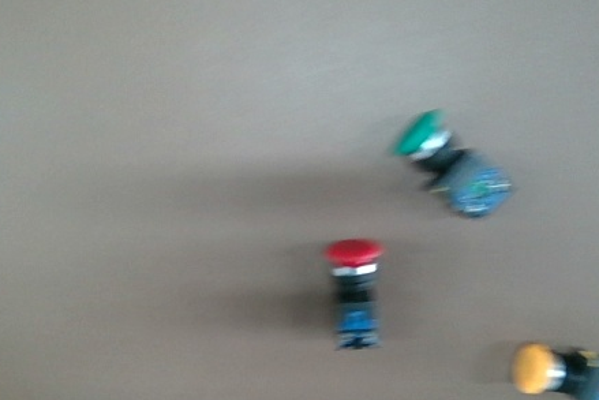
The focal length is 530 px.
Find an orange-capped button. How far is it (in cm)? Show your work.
Location: (571, 372)
Edges: (571, 398), (582, 350)
Apparent size = √((582 - 571)² + (398 - 350)²) = 49 px
Physical size ≈ 3.8 cm
Depth = focal length × physical size / apparent size = 530 × 3.8 / 49 = 41.1 cm
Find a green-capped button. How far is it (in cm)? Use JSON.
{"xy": [449, 164], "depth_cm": 36.3}
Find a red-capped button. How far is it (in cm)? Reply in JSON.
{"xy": [354, 294], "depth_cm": 38.9}
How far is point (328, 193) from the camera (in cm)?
39.8
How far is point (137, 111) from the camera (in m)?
0.39
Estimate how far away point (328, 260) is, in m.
0.41
